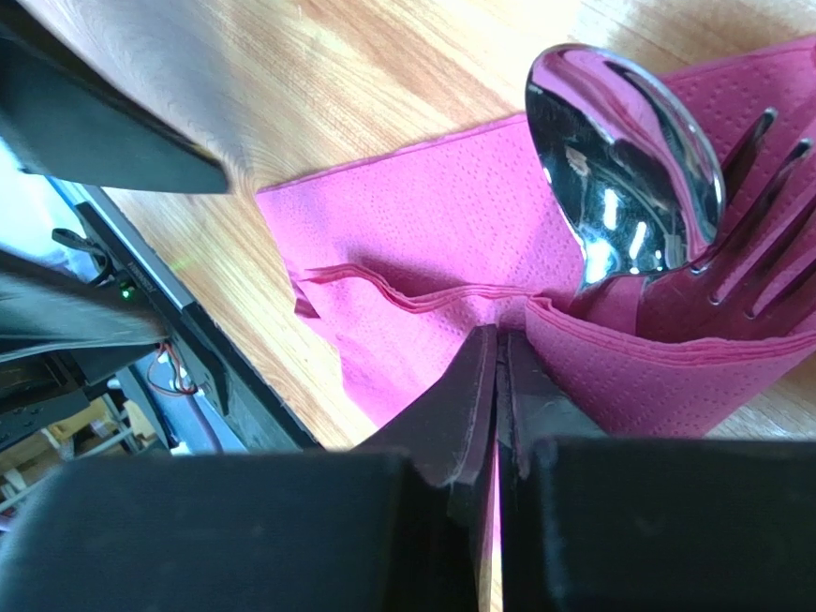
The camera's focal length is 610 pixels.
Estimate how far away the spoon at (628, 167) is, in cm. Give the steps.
Real size ≈ 3.4 cm
Endpoints: (603, 50), (652, 273)
Apparent size = √((652 - 603)² + (273 - 50)²) = 228 px
Distance = focal length · real size / apparent size = 610 · 3.4 / 228 = 9.1 cm
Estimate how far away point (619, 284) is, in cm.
10.9
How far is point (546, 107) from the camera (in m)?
0.087
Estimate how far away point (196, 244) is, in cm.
32.0
